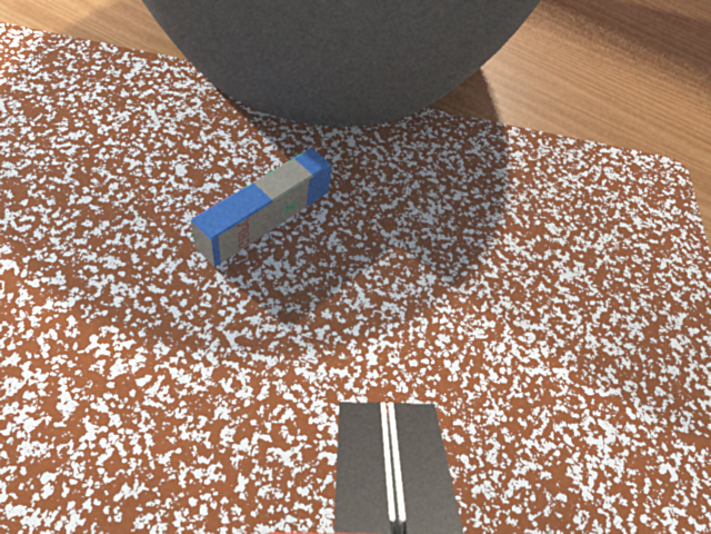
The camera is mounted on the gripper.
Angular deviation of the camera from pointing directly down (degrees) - 35 deg
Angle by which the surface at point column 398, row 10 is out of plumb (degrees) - 4 deg
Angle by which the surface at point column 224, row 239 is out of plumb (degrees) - 1 deg
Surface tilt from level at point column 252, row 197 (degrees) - 0 deg
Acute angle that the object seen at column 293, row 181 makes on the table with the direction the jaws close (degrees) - 46 deg
